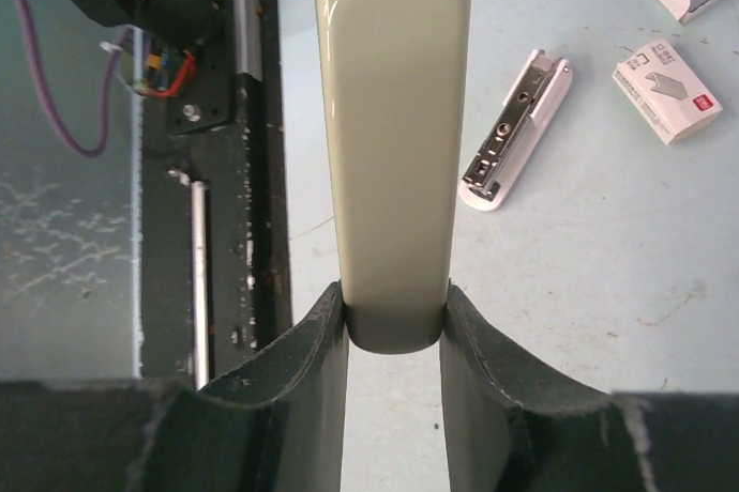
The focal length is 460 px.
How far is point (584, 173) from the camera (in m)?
0.285
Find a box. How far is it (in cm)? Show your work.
Position in the image: (679, 107)
Edge pixels: (635, 52), (698, 130)
Size in pixels = √((698 − 635)² + (130 − 52)²) = 100 px
Actual size ≈ 5.6 cm
Distance from the camera = focal length × actual size / size in pixels = 460 × 5.6 / 100 = 25.8 cm
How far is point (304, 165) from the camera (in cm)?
35.9
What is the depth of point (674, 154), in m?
0.268
